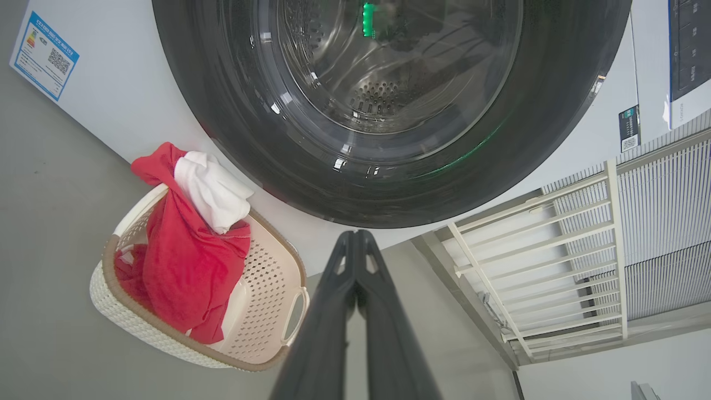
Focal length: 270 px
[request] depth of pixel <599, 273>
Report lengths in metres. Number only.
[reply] 1.492
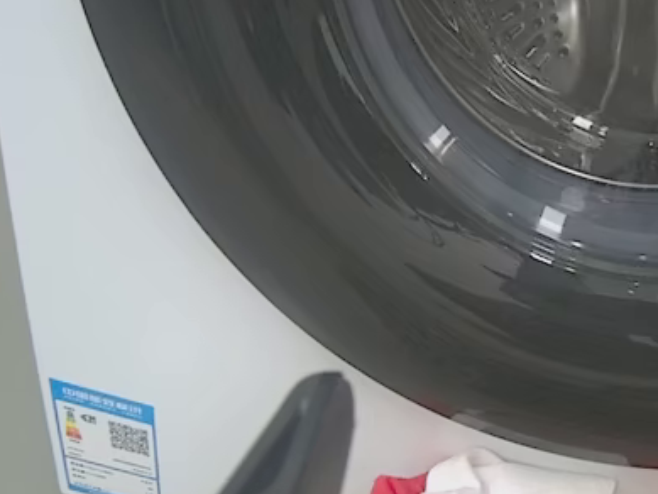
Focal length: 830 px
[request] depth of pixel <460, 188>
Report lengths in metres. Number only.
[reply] 0.396
